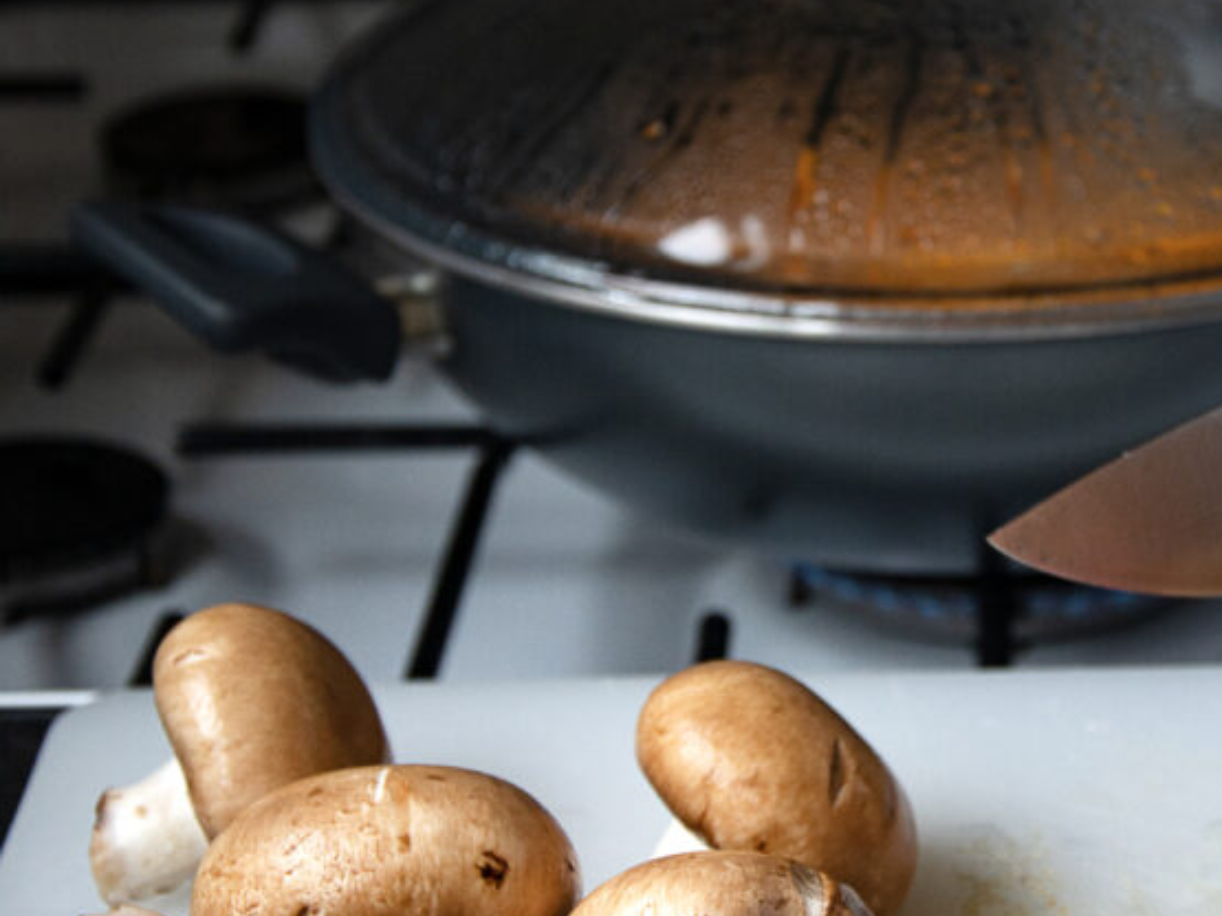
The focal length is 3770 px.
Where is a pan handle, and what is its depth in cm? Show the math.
Location: (247, 287)
Edge pixels: (75, 212), (395, 351)
Apparent span = √((395 − 75)² + (351 − 212)²) = 349 px
Actual span ≈ 6.8 cm
Depth = focal length × actual span / apparent span = 3770 × 6.8 / 349 = 73.5 cm
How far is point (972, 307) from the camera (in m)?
0.675
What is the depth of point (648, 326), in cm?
69.3
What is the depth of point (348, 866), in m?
0.566
